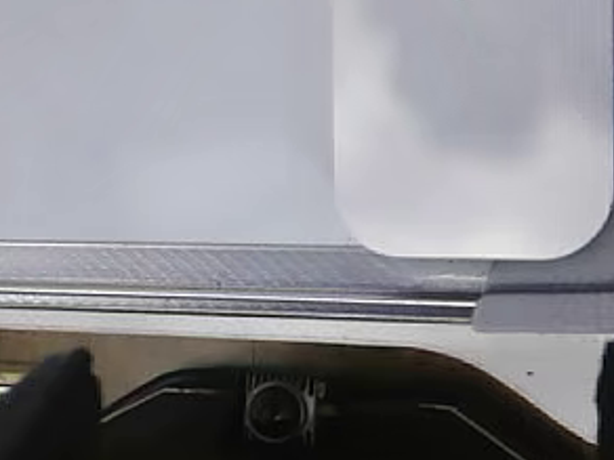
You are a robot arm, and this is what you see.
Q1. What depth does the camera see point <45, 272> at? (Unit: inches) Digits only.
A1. 11.2

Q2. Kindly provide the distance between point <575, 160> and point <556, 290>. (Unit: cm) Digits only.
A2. 3.7

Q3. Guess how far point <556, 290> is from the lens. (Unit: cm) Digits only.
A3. 23.9

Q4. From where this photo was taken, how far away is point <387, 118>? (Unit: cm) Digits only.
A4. 23.0

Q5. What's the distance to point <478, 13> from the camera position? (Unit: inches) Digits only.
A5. 8.7

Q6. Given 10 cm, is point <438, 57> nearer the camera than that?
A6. no

